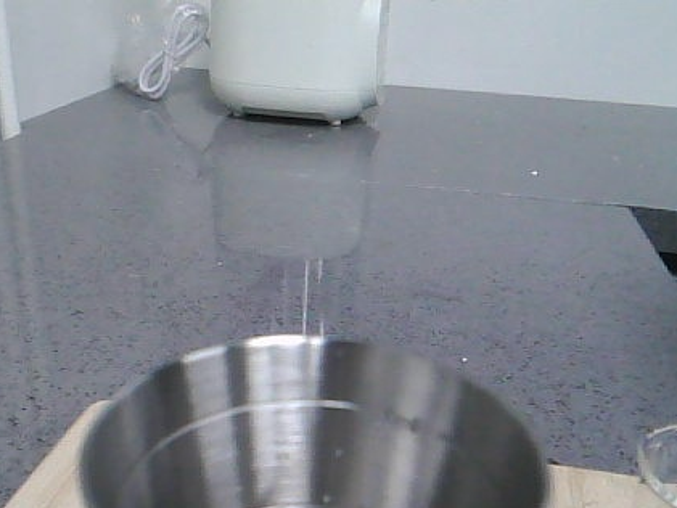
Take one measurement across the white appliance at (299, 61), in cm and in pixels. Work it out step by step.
Physical size: about 20.4 cm
Endpoints: (209, 61), (381, 61)
Size in the image = 381 - 209 = 172 px
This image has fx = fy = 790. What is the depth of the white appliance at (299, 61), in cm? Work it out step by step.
Depth = focal length * physical size / size in the image = 790 * 20.4 / 172 = 93.7 cm
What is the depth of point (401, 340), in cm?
44.5
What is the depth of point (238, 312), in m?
0.47
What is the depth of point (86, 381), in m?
0.39
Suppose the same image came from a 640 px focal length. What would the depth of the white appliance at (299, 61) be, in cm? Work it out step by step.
Depth = focal length * physical size / size in the image = 640 * 20.4 / 172 = 75.9 cm
